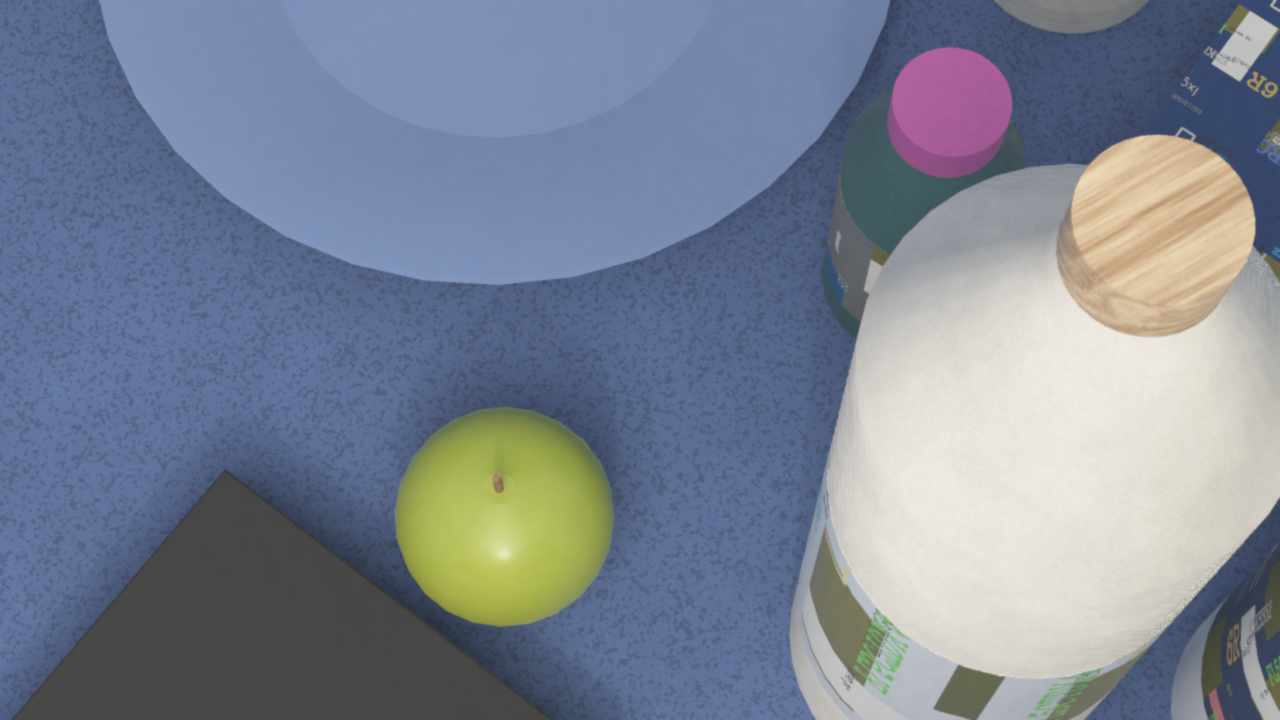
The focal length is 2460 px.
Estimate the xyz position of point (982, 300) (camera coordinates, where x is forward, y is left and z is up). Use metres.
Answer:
(0.442, -0.062, 0.011)

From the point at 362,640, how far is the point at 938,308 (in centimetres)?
26.5

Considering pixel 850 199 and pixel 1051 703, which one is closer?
pixel 1051 703

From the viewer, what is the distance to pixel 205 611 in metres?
0.672

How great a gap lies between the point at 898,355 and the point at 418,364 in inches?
11.15

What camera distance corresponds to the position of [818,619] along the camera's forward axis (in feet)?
2.013

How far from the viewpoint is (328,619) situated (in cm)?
67.1

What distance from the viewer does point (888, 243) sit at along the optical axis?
651mm

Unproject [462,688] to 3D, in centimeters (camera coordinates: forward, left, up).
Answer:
(66.4, 4.8, -8.9)

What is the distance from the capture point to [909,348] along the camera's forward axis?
46.2 centimetres

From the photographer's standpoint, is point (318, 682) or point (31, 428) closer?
point (318, 682)

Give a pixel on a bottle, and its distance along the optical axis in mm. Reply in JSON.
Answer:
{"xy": [1042, 441], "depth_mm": 440}

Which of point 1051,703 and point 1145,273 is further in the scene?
point 1051,703

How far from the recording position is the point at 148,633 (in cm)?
67.0

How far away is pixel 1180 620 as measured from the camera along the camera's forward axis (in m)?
0.698

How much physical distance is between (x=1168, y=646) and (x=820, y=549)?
16.2 centimetres

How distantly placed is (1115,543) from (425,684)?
0.262m

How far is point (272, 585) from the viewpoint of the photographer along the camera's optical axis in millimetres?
674
